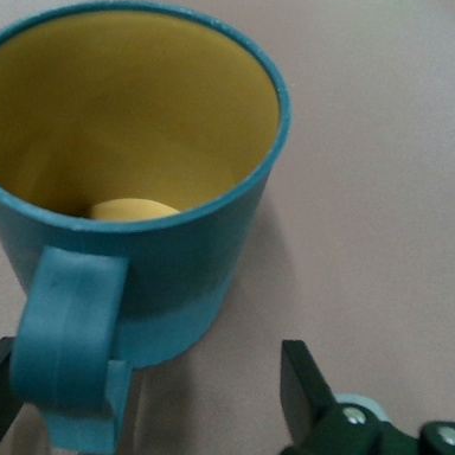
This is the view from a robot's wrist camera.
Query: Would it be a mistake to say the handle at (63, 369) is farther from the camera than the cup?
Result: yes
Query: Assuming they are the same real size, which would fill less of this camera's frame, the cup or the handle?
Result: the cup
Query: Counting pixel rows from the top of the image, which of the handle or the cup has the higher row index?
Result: the handle
